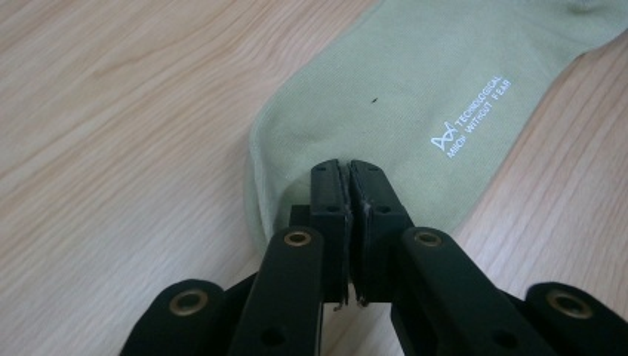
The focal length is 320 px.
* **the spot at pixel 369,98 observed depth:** 4.4 in
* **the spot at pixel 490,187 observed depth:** 4.6 in
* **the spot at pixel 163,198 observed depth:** 4.5 in
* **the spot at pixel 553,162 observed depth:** 4.9 in
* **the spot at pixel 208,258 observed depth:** 4.2 in
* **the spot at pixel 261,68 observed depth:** 5.3 in
